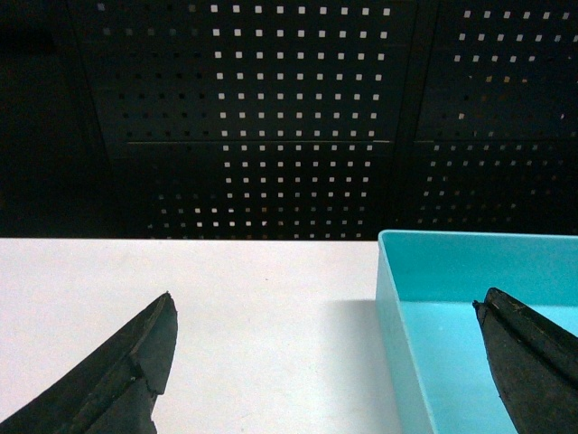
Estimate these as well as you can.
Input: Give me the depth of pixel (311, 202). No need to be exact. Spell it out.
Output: Eighty-two centimetres
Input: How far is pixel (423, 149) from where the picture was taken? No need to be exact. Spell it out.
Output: Seventy-eight centimetres
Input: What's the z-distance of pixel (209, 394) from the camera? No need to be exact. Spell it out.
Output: Thirty-five centimetres
